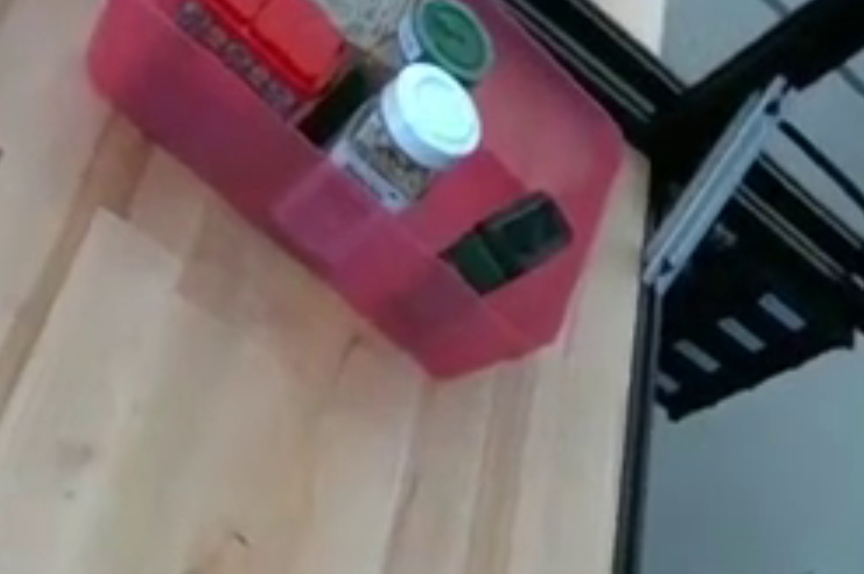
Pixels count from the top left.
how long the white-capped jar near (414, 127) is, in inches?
Looks like 2.4 inches.
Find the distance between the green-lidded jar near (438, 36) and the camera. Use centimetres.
Estimated at 50.6 centimetres.
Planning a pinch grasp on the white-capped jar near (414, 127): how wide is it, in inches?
That'd be about 1.6 inches.
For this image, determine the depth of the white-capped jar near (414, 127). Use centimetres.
I'd say 47.2 centimetres.
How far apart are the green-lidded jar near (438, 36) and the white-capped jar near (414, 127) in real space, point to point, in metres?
Around 0.062 metres, point to point.
